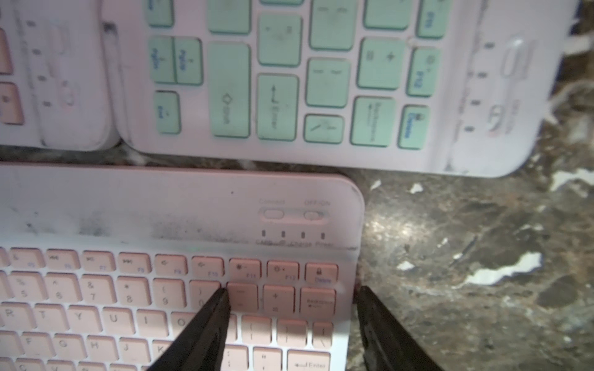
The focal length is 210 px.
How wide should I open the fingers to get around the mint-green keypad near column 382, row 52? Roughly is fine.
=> 14 millimeters
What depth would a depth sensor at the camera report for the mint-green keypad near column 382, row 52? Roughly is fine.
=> 67 millimeters
